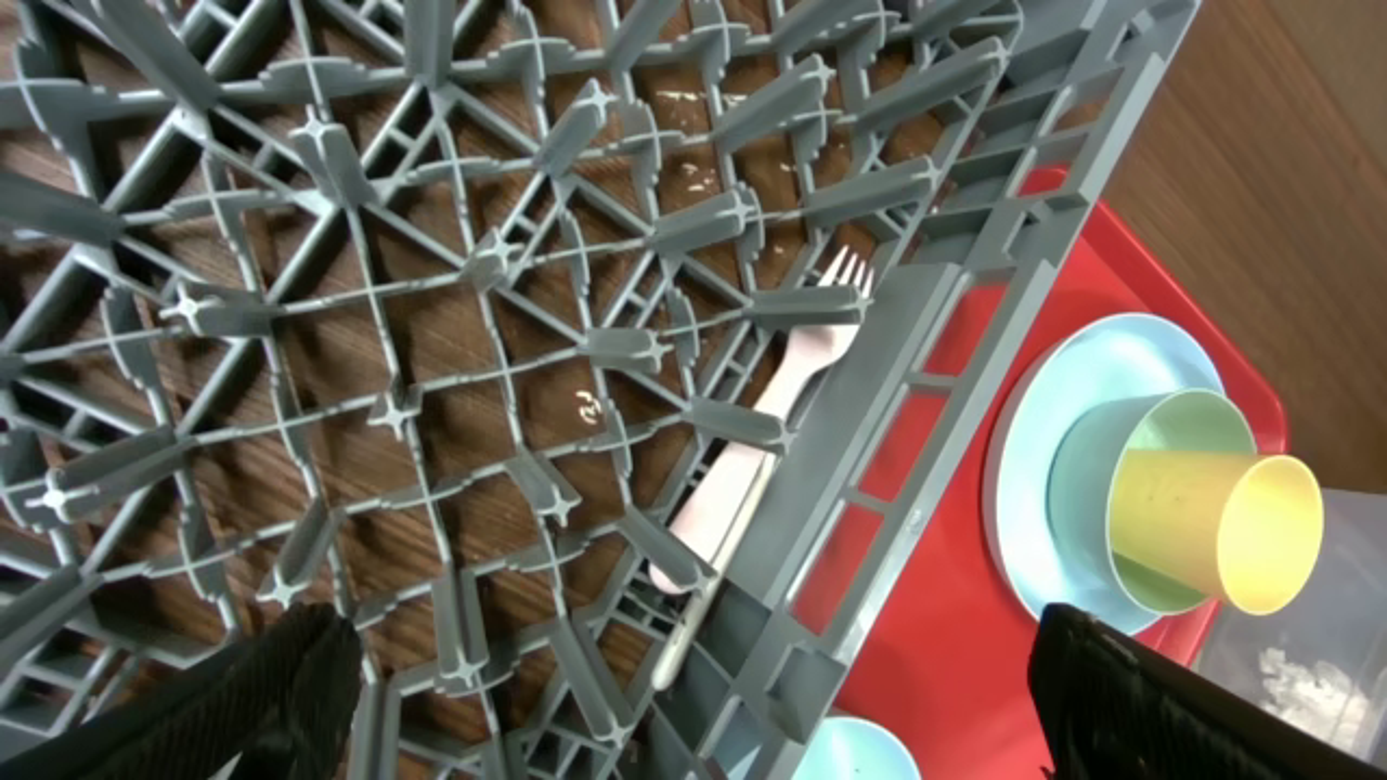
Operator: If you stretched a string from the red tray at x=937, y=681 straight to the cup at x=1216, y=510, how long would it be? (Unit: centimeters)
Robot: approx. 15.9cm
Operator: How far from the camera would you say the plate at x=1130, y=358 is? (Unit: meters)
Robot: approx. 0.399m
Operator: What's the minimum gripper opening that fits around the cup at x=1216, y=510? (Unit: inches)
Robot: approx. 2.6in
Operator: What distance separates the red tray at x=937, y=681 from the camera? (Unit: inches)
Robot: approx. 14.8in
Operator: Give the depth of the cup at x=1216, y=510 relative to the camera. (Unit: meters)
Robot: approx. 0.312m
